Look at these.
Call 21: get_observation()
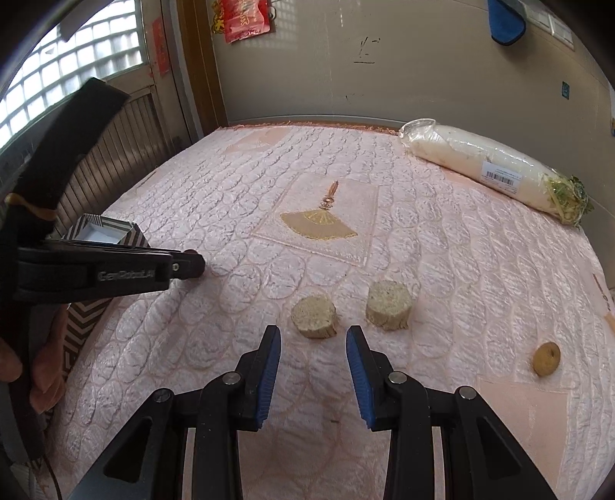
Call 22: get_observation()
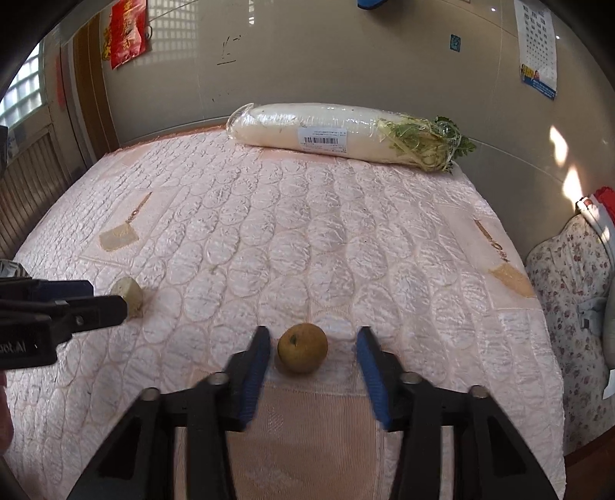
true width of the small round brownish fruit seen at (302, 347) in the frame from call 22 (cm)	2.4
